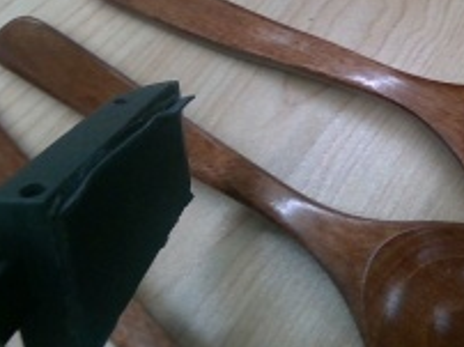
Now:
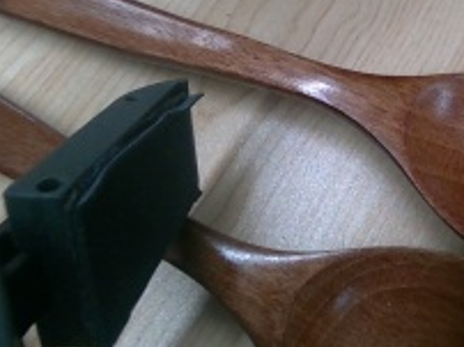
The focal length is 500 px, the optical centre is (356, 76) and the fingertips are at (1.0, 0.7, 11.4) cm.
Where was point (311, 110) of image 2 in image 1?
[383, 106]
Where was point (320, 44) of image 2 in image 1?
[391, 51]
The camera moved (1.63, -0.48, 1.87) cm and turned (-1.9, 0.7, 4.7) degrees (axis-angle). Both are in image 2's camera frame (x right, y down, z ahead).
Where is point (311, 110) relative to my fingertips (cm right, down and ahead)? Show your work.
Same point in image 1: (383, 106)
Lens distortion: small
With the camera's turn undone = (383, 106) rotated by (1.9, -0.7, -4.7) degrees = (379, 87)
Parallax in x = 379 - 311 = 68 px
Pixels from centre = 379 - 356 = 23 px
Depth = (focal length * move right - pixels from centre * move ahead) / parallax = (500 * 1.63 - 23 * 1.87) / 68 = (815 - 43.01) / 68 = 771.99 / 68 = 11.4 cm
Right of the camera = (x - centre x) * depth / focal length = (311 - 356) * 11.4 / 500 = -1.0 cm
Down from the camera = (y - centre y) * depth / focal length = (110 - 76) * 11.4 / 500 = 0.8 cm
From the fingertips = (right, down, depth) - fingertips = (-1.0, 0.8, 11.4) - (1.0, 0.7, 11.4) = (-2.0, 0.1, 0.0) cm
If I closed now, would that point be between the fingertips? yes
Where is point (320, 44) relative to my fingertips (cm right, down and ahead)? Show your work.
Same point in image 1: (391, 51)
Lens distortion: small
With the camera's turn undone = (391, 51) rotated by (1.9, -0.7, -4.7) degrees = (382, 32)
Parallax in x = 382 - 320 = 62 px
Pixels from centre = 382 - 356 = 26 px
Depth = (focal length * move right - pixels from centre * move ahead) / parallax = (500 * 1.63 - 26 * 1.87) / 62 = (815 - 48.62) / 62 = 766.38 / 62 = 12.4 cm
Right of the camera = (x - centre x) * depth / focal length = (320 - 356) * 12.4 / 500 = -0.9 cm
Down from the camera = (y - centre y) * depth / focal length = (44 - 76) * 12.4 / 500 = -0.8 cm
From the fingertips = (right, down, depth) - fingertips = (-0.9, -0.8, 12.4) - (1.0, 0.7, 11.4) = (-1.9, -1.5, 1.0) cm
If I closed now, would that point be between the fingertips? maybe
